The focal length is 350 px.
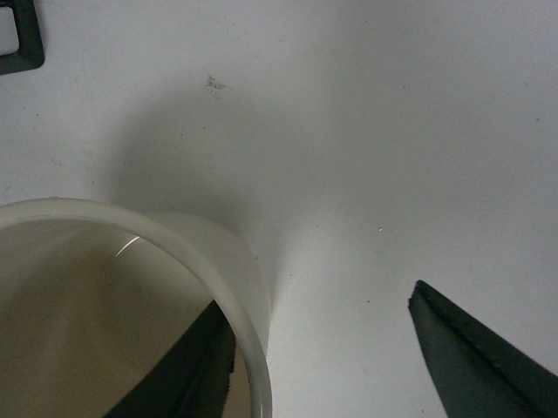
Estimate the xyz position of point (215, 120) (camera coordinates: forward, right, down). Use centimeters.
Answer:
(15.9, -2.9, -4.3)

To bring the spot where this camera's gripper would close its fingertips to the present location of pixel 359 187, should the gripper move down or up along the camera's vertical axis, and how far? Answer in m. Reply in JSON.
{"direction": "up", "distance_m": 0.034}

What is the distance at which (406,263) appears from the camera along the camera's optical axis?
0.158 metres

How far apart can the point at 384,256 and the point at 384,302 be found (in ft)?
0.069

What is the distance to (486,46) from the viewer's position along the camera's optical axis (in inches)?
6.23

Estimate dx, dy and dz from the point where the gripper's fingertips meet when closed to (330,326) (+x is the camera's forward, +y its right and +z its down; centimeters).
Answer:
(5.8, 1.6, 2.9)

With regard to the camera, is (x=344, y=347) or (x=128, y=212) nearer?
(x=128, y=212)

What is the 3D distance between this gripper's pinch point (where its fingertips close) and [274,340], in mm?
69

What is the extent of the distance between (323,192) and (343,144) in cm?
2.4

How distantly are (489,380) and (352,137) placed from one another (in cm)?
11.3

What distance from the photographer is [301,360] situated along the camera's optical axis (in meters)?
0.159

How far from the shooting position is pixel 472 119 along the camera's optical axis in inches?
6.23

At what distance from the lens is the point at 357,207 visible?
0.159 meters

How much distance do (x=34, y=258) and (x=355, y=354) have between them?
5.22 inches

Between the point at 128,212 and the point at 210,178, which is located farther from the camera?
the point at 210,178

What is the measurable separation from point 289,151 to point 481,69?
0.096 metres

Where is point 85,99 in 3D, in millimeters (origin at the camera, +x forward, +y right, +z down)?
(160, -90, -53)

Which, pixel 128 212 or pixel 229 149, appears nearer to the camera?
pixel 128 212

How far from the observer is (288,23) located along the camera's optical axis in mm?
159

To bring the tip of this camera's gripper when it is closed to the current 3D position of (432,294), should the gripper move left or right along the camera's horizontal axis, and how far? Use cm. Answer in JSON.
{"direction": "right", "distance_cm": 3.3}

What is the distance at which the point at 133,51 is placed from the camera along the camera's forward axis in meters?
0.160

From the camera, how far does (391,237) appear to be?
15.8cm

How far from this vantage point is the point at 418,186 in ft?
0.519

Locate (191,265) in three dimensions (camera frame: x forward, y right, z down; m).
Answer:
(0.073, -0.019, 0.011)

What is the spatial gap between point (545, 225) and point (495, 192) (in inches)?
1.08
